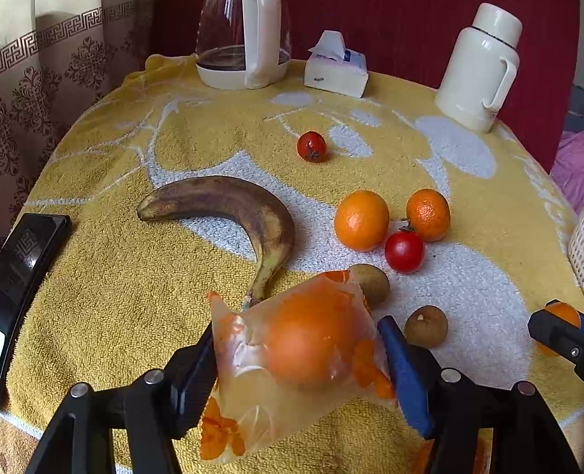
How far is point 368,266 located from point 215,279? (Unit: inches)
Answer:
3.7 inches
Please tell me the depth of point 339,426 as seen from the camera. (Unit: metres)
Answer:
0.116 metres
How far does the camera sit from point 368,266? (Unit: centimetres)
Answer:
16.2 centimetres
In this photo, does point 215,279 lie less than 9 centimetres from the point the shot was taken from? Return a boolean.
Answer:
False
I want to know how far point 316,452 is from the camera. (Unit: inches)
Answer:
4.2 inches
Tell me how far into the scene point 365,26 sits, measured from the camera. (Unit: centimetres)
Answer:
70.1 centimetres
